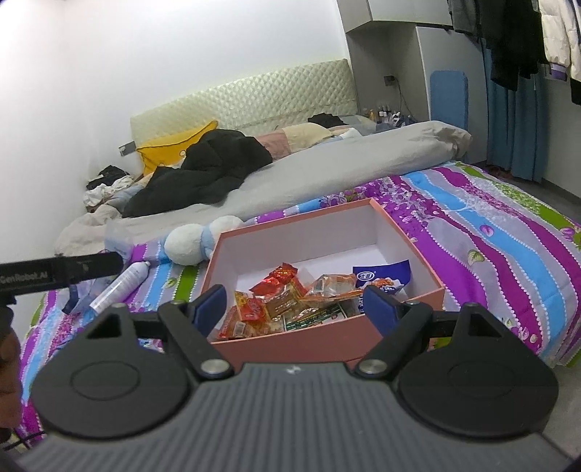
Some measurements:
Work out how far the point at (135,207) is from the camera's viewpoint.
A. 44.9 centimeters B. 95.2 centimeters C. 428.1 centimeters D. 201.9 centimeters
B.
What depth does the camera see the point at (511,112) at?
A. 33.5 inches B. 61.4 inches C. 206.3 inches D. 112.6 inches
B.
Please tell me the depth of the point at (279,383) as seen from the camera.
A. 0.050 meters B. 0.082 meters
A.
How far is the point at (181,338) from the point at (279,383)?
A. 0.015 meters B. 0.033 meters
B.
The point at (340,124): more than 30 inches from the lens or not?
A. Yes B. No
A.
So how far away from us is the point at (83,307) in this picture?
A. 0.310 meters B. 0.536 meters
B.
